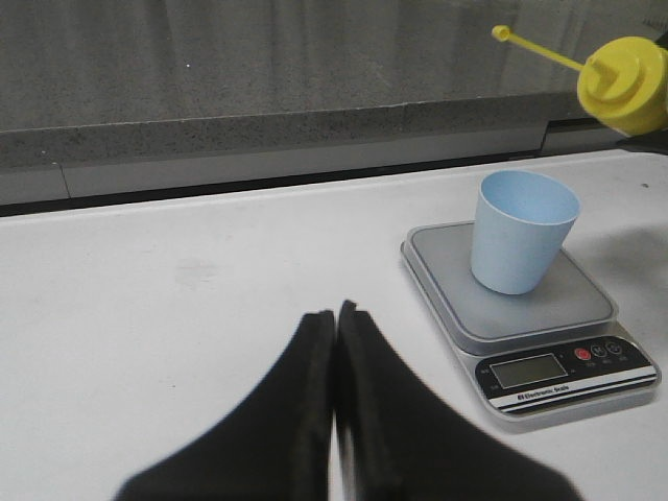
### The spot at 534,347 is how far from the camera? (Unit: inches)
15.8 in.

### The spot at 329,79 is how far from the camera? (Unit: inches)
24.1 in.

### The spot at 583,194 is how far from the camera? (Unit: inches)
24.5 in.

